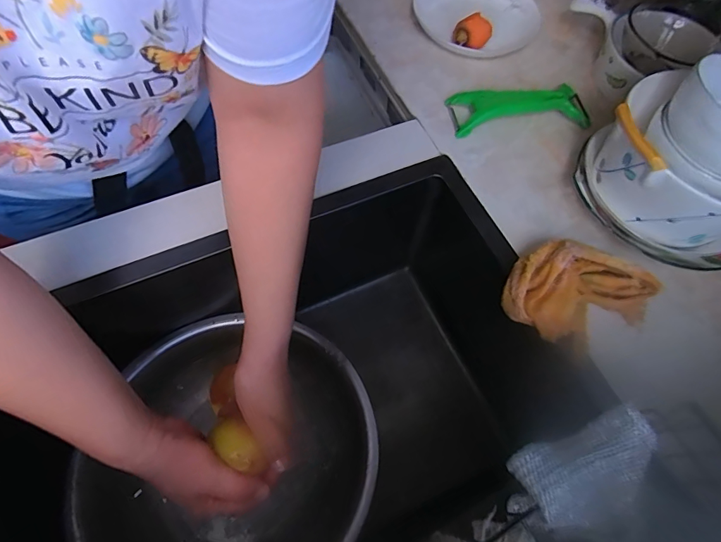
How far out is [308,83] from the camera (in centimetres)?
30.8

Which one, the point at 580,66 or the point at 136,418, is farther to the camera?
the point at 580,66

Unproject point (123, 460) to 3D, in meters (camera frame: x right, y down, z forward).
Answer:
(-0.192, 0.153, 0.333)

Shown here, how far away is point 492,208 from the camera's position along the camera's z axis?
1.549ft

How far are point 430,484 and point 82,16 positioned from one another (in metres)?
0.55

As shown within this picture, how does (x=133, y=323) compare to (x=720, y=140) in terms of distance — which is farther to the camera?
(x=133, y=323)

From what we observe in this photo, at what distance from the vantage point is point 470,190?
1.576 ft

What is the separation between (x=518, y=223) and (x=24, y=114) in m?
0.44

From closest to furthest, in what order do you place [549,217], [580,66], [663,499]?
1. [663,499]
2. [549,217]
3. [580,66]

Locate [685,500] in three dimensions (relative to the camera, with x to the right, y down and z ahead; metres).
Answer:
(0.213, 0.150, 0.268)

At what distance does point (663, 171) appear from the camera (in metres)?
0.36

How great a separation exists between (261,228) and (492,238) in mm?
252

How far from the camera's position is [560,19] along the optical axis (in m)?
0.64

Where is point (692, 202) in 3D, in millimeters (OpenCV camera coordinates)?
(291, -60, 360)

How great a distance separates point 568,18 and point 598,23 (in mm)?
57

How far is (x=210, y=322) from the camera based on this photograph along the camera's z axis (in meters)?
0.52

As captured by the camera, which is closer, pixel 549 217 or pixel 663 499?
pixel 663 499

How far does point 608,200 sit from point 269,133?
353 millimetres

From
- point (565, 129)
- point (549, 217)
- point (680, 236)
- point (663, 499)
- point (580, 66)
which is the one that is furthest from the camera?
point (580, 66)

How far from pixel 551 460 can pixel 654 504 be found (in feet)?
0.31

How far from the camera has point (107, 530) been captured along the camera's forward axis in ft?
1.40

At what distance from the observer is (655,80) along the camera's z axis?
0.42 m

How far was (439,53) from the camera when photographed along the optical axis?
1.904ft
